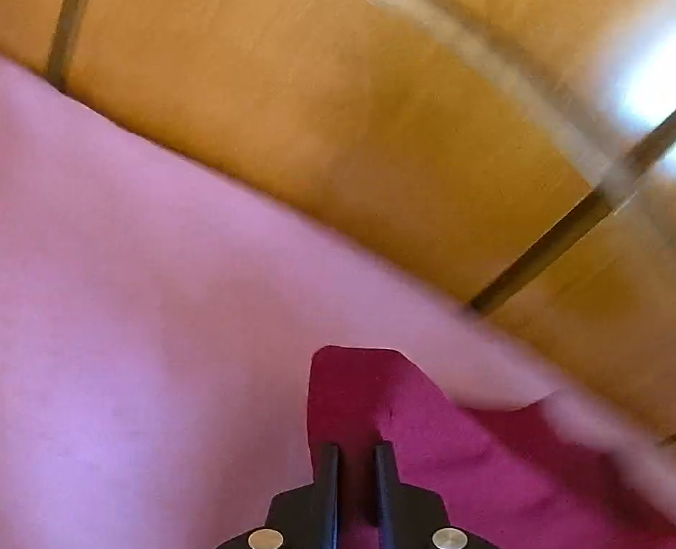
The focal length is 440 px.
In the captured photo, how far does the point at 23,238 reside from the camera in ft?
0.53

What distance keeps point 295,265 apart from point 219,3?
198mm

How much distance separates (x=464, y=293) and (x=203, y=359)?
26.1cm

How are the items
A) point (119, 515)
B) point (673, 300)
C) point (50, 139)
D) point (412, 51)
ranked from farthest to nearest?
point (673, 300) → point (412, 51) → point (50, 139) → point (119, 515)

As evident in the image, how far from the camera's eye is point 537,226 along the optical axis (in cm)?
32.2

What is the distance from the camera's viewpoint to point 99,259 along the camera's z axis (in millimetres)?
178

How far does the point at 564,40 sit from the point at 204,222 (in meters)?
0.26

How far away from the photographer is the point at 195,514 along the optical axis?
125 mm

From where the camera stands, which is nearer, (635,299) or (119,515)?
(119,515)

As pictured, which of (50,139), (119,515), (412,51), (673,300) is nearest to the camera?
(119,515)

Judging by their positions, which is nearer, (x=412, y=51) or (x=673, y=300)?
(x=412, y=51)

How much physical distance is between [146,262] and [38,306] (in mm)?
58

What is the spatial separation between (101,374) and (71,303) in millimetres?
35

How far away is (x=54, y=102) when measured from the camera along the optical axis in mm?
243

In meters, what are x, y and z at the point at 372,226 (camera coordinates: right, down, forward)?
(0.027, -0.038, 0.350)

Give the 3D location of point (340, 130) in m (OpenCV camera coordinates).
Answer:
(0.001, -0.105, 0.310)

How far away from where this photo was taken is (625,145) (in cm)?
26.4

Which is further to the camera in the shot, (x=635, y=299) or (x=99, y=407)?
(x=635, y=299)

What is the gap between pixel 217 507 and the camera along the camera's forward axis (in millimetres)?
131

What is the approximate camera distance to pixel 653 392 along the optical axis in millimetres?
403

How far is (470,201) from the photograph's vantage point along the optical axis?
32.3cm

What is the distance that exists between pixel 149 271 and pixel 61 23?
27.0 centimetres

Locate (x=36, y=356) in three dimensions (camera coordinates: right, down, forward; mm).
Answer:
(-110, 25, 131)
